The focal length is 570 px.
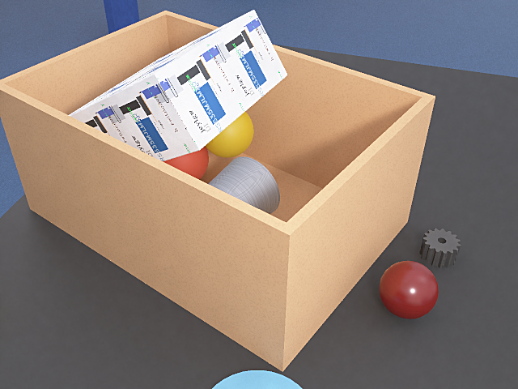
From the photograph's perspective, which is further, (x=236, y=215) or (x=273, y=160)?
(x=273, y=160)

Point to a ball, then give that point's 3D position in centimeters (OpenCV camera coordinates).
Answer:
(409,289), at (14.1, 8.9, 53.5)

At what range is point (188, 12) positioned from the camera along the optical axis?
10.301 feet

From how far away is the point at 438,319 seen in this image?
569mm

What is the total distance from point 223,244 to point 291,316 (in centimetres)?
8.5

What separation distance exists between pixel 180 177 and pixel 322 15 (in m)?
2.843

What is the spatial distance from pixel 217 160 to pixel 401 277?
32.9 cm

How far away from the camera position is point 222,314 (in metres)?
0.537

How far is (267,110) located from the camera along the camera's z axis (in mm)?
719

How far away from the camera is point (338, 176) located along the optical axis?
0.471 m

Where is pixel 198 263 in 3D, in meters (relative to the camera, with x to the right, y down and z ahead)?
(-0.055, 0.063, 0.516)

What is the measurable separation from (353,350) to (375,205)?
14.0 centimetres

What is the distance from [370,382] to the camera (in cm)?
51.3

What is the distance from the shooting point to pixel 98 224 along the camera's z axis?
60.3cm

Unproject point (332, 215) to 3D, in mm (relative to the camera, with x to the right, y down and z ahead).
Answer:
(61, 18, 470)

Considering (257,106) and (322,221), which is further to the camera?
(257,106)

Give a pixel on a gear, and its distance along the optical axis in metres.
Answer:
(439, 248), 0.615 metres

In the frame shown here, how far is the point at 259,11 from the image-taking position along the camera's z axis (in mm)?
3153

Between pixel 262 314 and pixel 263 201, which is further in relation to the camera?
pixel 263 201
